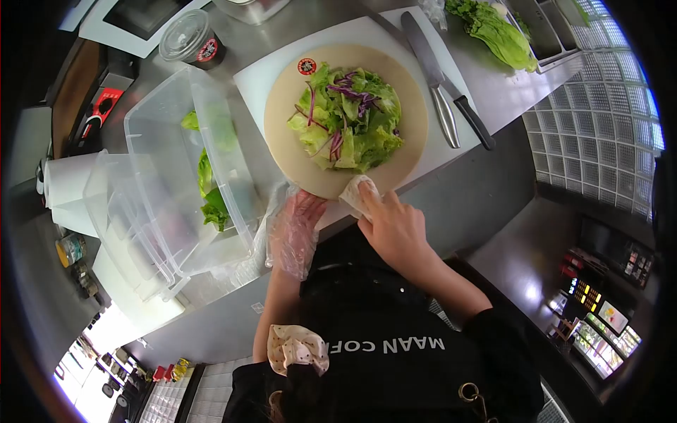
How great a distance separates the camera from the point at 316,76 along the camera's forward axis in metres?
0.295

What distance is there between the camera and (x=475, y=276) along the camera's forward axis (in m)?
0.981

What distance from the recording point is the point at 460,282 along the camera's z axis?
258mm

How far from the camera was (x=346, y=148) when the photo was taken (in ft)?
0.970

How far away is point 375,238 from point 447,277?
4.52 inches

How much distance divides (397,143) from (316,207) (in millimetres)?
170

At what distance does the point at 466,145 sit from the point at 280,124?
0.351 m

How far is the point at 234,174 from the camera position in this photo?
1.173 ft

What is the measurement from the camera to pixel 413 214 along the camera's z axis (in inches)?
11.02

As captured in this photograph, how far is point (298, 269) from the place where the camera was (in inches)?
11.83

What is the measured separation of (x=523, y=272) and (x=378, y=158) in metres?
2.046

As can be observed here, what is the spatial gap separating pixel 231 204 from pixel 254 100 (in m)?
0.181

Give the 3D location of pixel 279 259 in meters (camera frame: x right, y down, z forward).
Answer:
(-0.082, 0.076, 0.285)

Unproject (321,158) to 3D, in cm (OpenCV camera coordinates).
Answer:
(-2.6, -6.9, 32.9)

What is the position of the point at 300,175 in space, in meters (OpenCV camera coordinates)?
(-0.060, -0.044, 0.334)

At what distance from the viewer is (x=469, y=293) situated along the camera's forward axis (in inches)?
10.12

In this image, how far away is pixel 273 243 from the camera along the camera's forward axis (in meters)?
0.291

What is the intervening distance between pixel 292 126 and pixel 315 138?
0.159 feet
